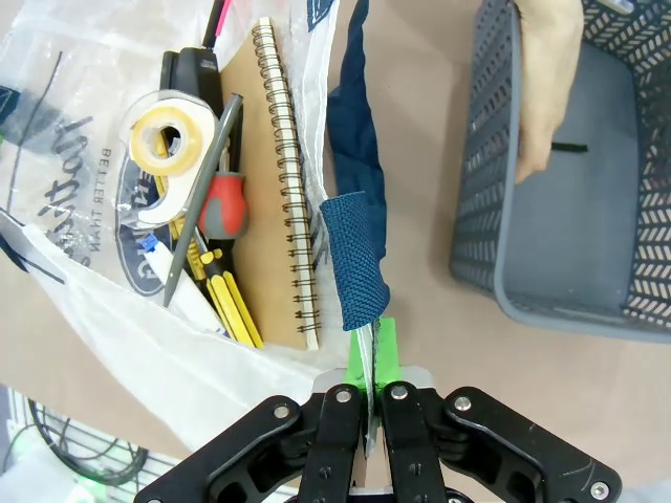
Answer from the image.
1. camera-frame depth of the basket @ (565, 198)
Approximately 32.3 centimeters
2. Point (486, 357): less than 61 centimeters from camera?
Yes
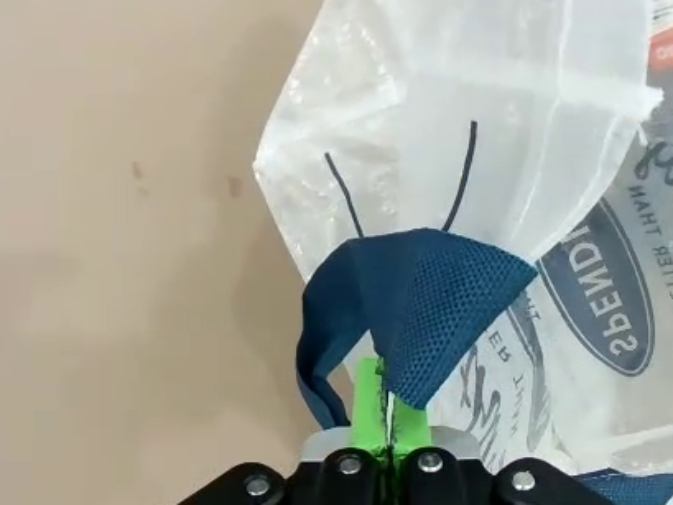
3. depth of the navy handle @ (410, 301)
Approximately 13.7 centimeters
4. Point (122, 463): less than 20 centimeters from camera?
No
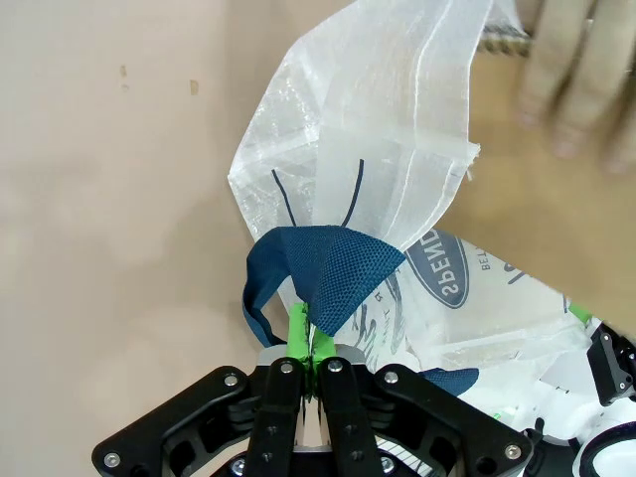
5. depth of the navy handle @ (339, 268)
Approximately 13.4 centimeters
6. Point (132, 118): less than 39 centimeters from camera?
Yes
